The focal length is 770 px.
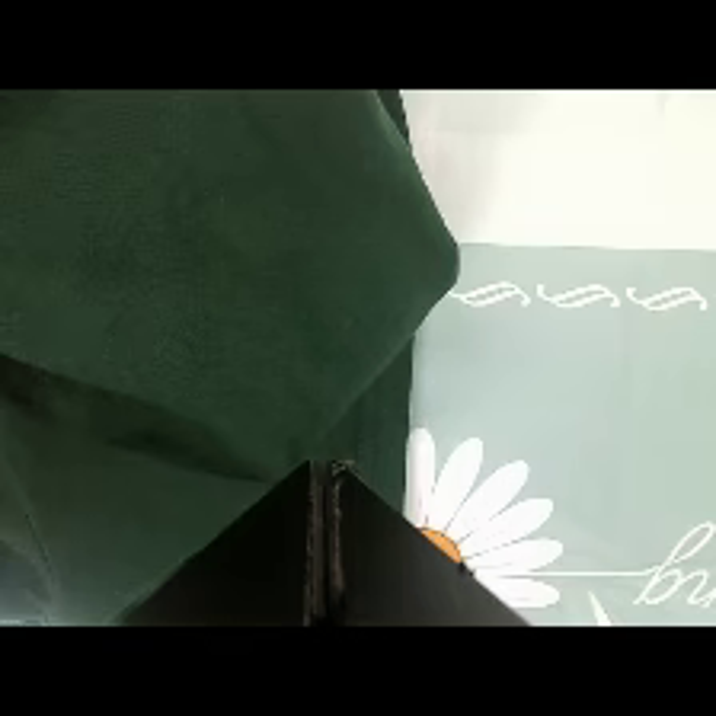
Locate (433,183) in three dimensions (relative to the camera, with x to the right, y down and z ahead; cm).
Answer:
(3.7, -6.9, 28.5)

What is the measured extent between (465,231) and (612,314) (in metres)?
0.067

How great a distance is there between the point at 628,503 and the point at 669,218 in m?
0.115

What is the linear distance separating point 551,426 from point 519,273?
0.063 meters

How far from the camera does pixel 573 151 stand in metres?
0.285

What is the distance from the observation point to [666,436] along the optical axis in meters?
0.309

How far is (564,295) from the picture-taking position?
0.296m

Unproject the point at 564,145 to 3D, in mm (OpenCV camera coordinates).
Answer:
(85, -83, 284)

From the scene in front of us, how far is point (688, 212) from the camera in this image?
29.2cm

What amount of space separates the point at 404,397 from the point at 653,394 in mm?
100

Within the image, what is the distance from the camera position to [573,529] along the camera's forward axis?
1.032 ft

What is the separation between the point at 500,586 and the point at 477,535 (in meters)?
0.025

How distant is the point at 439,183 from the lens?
11.21 inches

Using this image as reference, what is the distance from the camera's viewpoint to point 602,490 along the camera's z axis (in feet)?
1.024

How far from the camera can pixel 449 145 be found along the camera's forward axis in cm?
28.2

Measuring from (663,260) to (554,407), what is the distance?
0.070 m

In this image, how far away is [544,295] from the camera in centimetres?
29.5

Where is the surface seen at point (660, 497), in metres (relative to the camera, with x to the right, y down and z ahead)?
(0.133, 0.052, 0.314)
